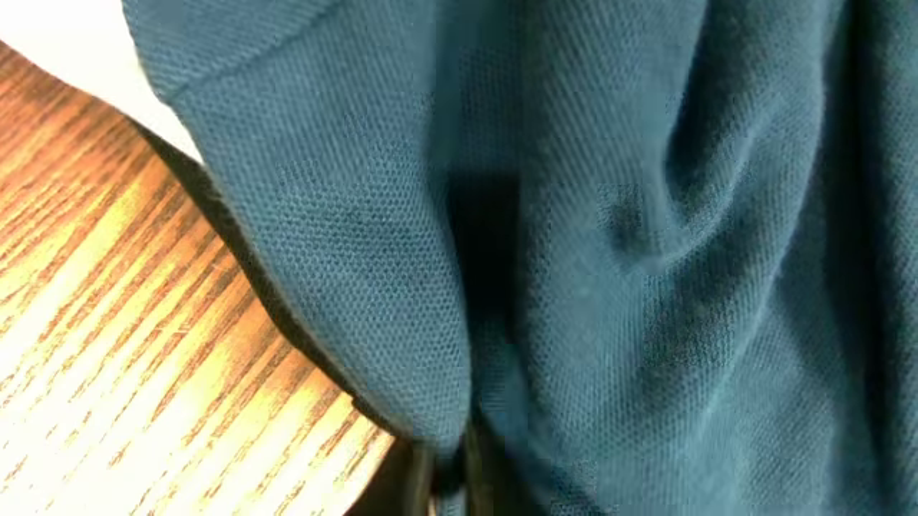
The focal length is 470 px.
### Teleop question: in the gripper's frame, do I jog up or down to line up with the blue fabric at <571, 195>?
up

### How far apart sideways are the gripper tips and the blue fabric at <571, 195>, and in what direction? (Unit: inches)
right 0.8 in

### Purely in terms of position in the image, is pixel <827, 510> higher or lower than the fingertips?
lower

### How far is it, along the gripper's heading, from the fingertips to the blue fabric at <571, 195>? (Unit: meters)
approximately 0.005 m

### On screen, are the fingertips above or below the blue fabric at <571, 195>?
below

